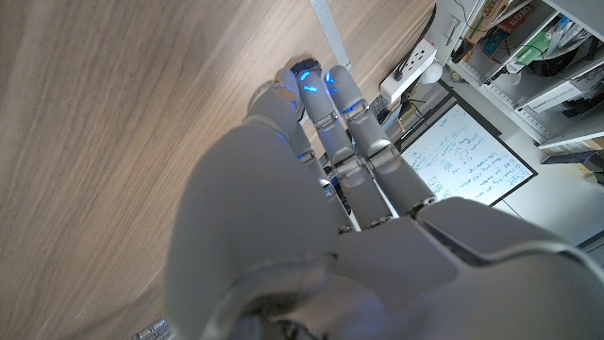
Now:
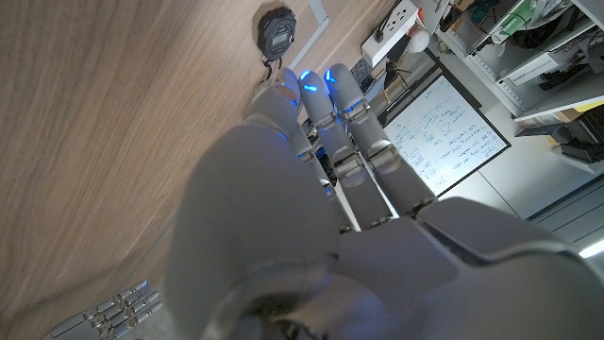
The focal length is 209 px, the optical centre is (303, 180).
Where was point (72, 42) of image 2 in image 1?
[119, 107]
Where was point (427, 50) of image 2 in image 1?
[441, 81]
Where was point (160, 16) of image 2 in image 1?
[199, 77]
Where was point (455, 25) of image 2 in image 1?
[467, 57]
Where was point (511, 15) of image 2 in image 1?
[525, 47]
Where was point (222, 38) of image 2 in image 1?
[252, 90]
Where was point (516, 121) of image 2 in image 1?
[541, 148]
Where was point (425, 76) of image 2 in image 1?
[439, 104]
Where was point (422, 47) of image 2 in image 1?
[435, 78]
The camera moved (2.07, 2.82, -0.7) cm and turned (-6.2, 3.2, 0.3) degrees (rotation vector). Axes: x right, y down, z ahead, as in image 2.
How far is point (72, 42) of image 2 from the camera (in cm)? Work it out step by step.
Match in image 1: (119, 107)
Lens distortion: small, but non-square pixels can throw off triangulation
Depth: about 17.8 cm
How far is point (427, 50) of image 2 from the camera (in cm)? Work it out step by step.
Match in image 1: (441, 81)
Lens distortion: small, but non-square pixels can throw off triangulation
Depth: about 184.5 cm
